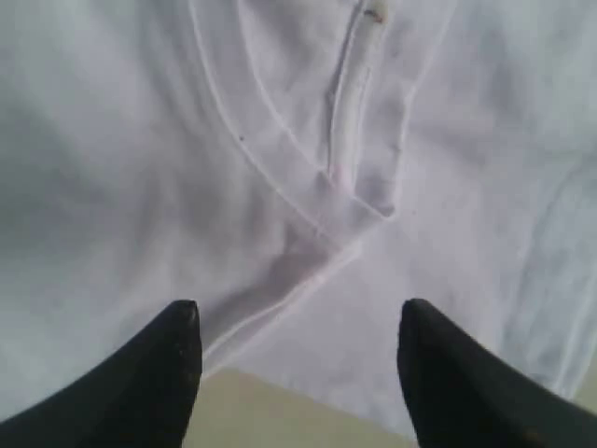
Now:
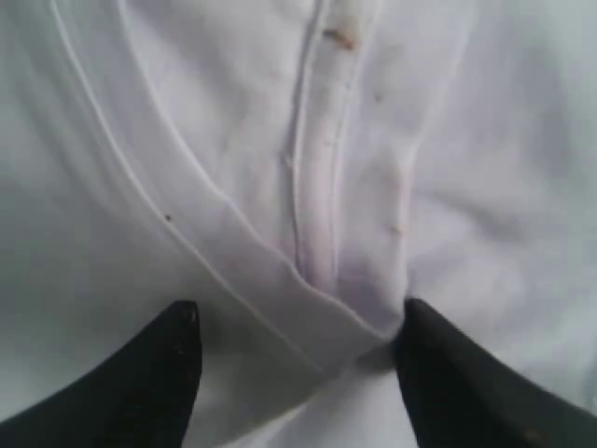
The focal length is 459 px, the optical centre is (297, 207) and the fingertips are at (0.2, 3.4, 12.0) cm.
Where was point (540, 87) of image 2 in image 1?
[494, 53]
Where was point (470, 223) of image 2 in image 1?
[447, 147]
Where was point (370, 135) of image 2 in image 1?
[387, 80]
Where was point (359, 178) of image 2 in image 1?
[377, 110]
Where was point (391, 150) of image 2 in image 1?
[400, 87]
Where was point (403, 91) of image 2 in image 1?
[411, 51]
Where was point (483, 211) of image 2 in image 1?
[456, 138]
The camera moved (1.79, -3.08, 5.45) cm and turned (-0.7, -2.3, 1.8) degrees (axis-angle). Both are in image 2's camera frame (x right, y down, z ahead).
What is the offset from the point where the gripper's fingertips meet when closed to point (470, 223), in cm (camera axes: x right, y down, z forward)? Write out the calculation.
In image 1: (447, 147)
Lens distortion: small
With the camera's turn undone = (447, 147) rotated by (0.7, 2.3, -1.8) degrees = (466, 135)
Shift in y = 135 - 223 = -88 px
Pixels from centre = 135 - 207 = -72 px
Depth = (focal length * move down - pixels from centre * move ahead) / shift = (459 * (-3.08) - (-72) * 5.45) / (-88) = (-1413.72 - (-392.4)) / (-88) = -1021.32 / (-88) = 11.6 cm
Right of the camera = (x - centre x) * depth / focal length = (470 - 297) * 11.6 / 459 = 4.4 cm
Down from the camera = (y - centre y) * depth / focal length = (223 - 207) * 11.6 / 459 = 0.4 cm
Offset = (right, down, depth) - fingertips = (4.4, 0.4, 11.6) - (0.2, 3.4, 12.0) = (4.2, -3.0, -0.4) cm
If I closed now, would that point be between the fingertips? no
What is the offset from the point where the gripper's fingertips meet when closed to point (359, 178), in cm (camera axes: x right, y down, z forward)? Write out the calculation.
In image 1: (377, 110)
Lens distortion: small
With the camera's turn undone = (377, 110) rotated by (0.7, 2.3, -1.8) degrees = (393, 101)
Shift in y = 101 - 178 = -77 px
Pixels from centre = 101 - 207 = -106 px
Depth = (focal length * move down - pixels from centre * move ahead) / shift = (459 * (-3.08) - (-106) * 5.45) / (-77) = (-1413.72 - (-577.7)) / (-77) = -836.02 / (-77) = 10.9 cm
Right of the camera = (x - centre x) * depth / focal length = (359 - 297) * 10.9 / 459 = 1.5 cm
Down from the camera = (y - centre y) * depth / focal length = (178 - 207) * 10.9 / 459 = -0.7 cm
Offset = (right, down, depth) - fingertips = (1.5, -0.7, 10.9) - (0.2, 3.4, 12.0) = (1.3, -4.1, -1.1) cm
If I closed now, would that point be between the fingertips? no
